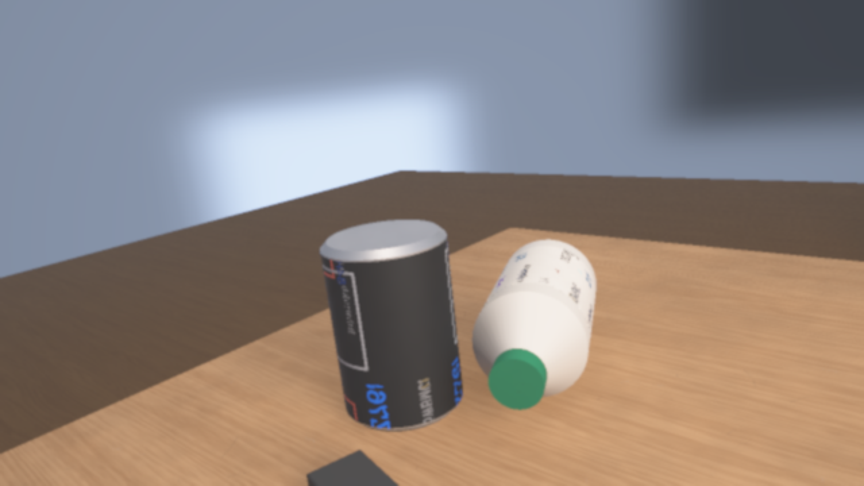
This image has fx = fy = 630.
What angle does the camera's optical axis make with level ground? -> 15 deg.
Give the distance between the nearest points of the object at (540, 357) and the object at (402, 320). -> 9 millimetres.
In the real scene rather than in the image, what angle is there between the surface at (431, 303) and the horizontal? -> 90 deg.
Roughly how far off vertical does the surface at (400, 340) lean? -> 0 deg.
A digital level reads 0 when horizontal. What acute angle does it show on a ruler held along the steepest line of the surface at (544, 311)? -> 42 deg.
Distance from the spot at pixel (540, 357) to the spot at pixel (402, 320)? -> 78 millimetres.
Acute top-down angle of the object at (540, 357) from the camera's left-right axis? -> 73 deg.
